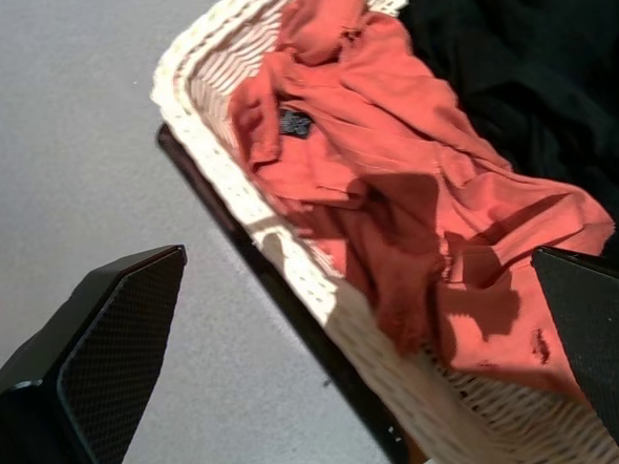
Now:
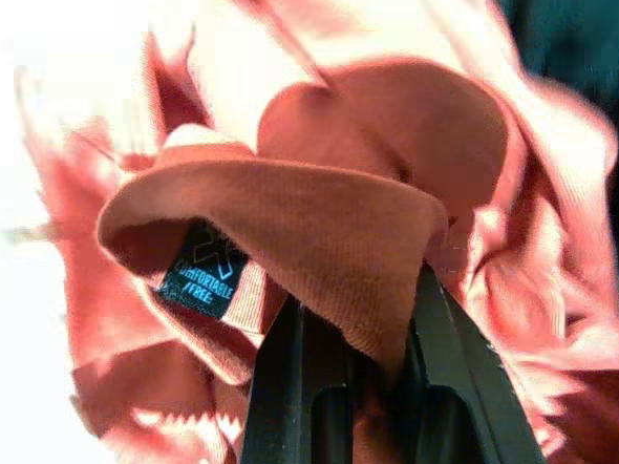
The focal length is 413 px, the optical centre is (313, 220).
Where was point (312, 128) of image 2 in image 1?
[328, 74]
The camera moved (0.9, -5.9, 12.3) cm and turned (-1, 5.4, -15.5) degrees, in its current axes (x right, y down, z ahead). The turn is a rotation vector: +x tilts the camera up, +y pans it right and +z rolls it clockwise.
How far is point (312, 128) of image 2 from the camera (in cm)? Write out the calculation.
Match in image 1: (328, 74)
Lens distortion: small
Without the rotation = (328, 74) rotated by (1, -5.4, 15.5) degrees = (329, 71)
Parallax in y = 71 − 128 = -57 px
Pixels from centre = 71 − 220 = -149 px
Depth = (focal length × move down − pixels from centre × move ahead) ÷ parallax = (413 × (-5.9) − (-149) × 12.3) ÷ (-57) = (-2436.7 − (-1832.7)) ÷ (-57) = -604 ÷ (-57) = 10.6 cm
